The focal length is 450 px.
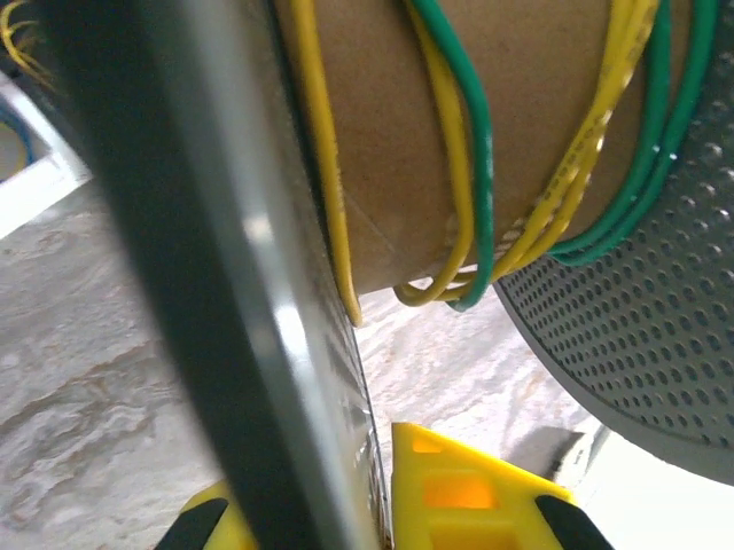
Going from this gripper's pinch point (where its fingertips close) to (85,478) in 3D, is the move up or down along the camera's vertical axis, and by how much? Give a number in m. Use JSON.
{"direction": "down", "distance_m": 0.105}

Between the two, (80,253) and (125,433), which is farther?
(80,253)

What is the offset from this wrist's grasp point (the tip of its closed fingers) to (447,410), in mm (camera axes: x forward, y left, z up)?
(273, -60, -75)

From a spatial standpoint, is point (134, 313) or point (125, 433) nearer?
point (125, 433)

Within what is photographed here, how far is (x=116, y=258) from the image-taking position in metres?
0.357

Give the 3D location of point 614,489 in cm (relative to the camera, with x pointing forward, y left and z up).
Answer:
(36.9, -20.0, -17.8)

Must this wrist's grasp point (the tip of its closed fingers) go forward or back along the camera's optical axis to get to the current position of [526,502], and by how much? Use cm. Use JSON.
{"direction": "back", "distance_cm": 3.2}

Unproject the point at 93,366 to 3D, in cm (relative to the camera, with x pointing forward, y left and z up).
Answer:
(33.0, 20.6, -6.7)

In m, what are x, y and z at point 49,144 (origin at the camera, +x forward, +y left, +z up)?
(0.320, 0.232, 0.094)

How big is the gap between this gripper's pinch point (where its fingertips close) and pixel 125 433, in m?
0.299

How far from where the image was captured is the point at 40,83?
1.039 feet

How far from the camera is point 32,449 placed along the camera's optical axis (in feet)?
1.006

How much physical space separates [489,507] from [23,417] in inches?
14.41

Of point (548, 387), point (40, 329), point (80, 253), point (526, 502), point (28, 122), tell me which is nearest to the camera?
point (526, 502)

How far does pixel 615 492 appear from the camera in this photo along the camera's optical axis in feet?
1.209

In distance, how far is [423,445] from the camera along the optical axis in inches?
3.09

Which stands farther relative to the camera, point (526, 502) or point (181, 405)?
point (181, 405)

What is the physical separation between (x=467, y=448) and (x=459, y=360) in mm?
313

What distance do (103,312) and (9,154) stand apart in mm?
150

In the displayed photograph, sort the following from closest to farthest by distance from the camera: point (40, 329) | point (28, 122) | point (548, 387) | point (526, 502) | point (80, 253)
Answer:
point (526, 502)
point (28, 122)
point (40, 329)
point (80, 253)
point (548, 387)

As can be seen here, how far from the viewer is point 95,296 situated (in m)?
0.345

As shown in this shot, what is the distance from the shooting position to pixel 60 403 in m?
0.318

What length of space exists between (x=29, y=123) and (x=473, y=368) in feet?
1.246

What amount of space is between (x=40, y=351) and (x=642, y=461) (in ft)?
1.605

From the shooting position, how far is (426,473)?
70 millimetres

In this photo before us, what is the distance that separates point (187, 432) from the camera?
1.074 feet
